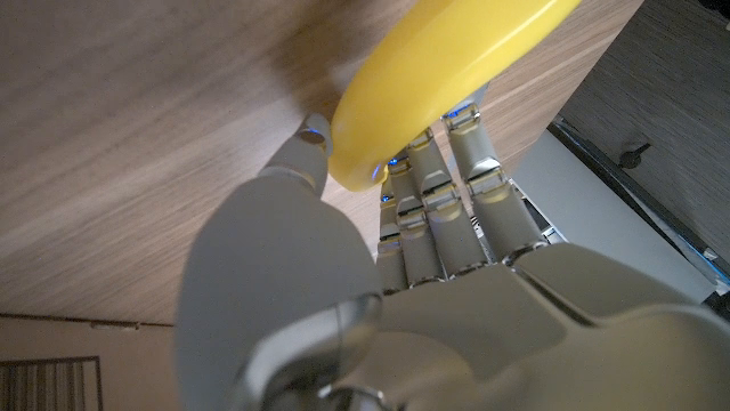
What's the z-distance of the spot at pixel <73, 101> from the camera (mm)? Return JSON.
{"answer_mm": 96}
Give me the direct distance from the spot at pixel <646, 58> to the spot at pixel <184, 195>. Measure in mm. Return JSON.
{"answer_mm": 1806}
How far off is the spot at pixel <202, 117> from whoever took this picture (mm)? Return JSON.
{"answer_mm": 124}
How far into the scene is the spot at pixel <184, 195>, counting from the camera (mm)? Return JSON.
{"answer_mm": 153}
